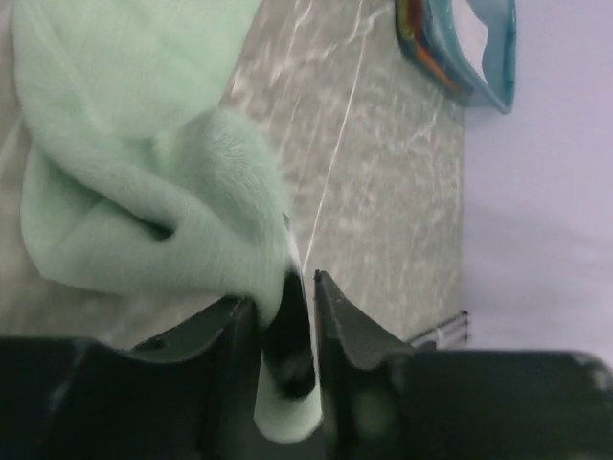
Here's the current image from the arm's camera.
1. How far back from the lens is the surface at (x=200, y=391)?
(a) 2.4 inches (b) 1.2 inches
a
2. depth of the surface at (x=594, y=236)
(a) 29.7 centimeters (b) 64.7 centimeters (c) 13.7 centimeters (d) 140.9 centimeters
b
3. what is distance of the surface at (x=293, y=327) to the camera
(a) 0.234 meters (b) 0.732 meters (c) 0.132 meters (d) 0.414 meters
c
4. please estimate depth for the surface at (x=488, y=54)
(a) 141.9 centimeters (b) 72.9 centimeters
b
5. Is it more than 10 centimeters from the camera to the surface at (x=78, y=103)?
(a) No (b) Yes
b
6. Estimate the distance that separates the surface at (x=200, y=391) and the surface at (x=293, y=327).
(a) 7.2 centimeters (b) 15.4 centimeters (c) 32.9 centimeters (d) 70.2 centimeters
a
